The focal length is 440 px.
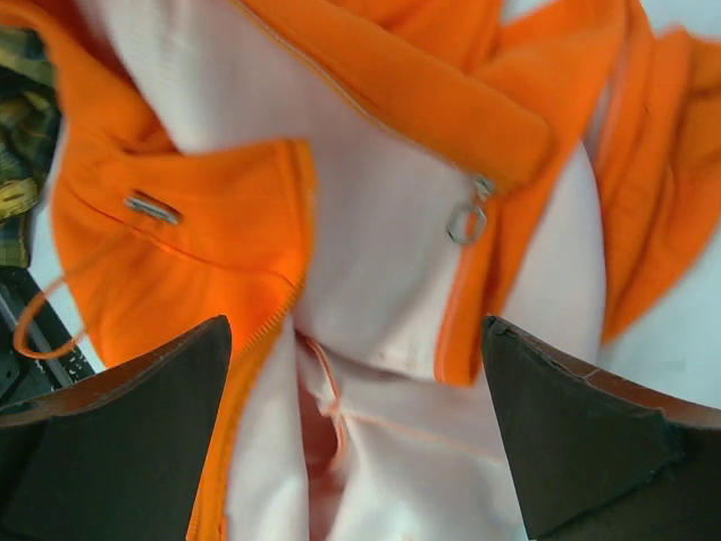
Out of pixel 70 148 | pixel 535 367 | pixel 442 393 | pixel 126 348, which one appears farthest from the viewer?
pixel 442 393

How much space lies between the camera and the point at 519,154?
9.29 inches

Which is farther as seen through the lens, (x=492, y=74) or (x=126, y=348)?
(x=492, y=74)

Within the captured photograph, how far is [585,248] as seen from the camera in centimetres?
24.2

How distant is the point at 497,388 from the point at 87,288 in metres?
0.203

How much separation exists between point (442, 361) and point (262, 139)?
0.468 ft

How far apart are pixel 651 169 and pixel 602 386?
0.213m

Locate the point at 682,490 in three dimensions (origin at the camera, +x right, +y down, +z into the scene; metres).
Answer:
(0.043, 0.029, 0.058)

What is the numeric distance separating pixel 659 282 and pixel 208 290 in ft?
0.841

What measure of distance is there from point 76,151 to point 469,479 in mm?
252

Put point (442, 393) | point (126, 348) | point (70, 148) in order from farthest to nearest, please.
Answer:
point (442, 393)
point (126, 348)
point (70, 148)

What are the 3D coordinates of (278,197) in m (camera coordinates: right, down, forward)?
(-0.035, -0.031, 0.190)

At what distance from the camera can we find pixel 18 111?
0.461 meters

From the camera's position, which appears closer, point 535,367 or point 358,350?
point 535,367

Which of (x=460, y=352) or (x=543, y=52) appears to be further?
(x=543, y=52)

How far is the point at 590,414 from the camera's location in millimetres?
80

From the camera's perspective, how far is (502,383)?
12.8 cm

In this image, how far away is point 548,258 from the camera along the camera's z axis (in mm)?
245

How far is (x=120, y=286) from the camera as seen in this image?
0.224m

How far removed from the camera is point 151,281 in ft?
0.741

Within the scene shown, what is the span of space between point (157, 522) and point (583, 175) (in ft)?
0.813

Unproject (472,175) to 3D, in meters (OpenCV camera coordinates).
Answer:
(0.063, -0.053, 0.249)

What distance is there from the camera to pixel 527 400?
109 mm
